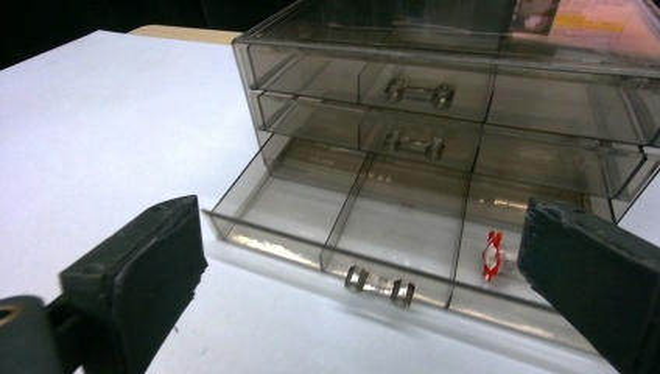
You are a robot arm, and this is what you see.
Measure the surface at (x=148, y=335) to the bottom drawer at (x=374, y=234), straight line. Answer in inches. 6.6 inches
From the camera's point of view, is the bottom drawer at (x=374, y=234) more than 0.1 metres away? Yes
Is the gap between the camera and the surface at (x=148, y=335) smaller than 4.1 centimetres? No
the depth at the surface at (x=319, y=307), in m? 0.188 metres
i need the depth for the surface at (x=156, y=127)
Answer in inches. 13.3 inches
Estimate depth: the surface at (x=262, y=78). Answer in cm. 21.8 centimetres
